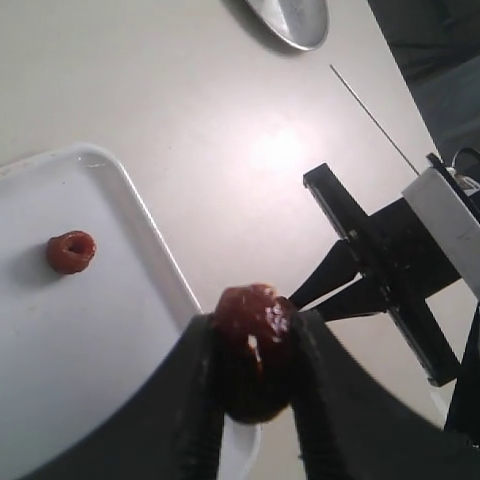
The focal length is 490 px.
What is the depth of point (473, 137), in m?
1.910
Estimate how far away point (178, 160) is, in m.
0.408
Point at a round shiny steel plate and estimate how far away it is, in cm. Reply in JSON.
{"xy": [291, 18], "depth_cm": 61.1}
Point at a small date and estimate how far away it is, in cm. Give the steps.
Location: (72, 251)
Opposite edges: (65, 233), (78, 272)
Size in the image = sqrt((78 - 65)^2 + (272 - 233)^2) = 41 px
Physical size: about 2.5 cm
Distance from the camera = focal length * physical size / size in the image = 490 * 2.5 / 41 = 29.9 cm
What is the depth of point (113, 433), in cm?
7.1
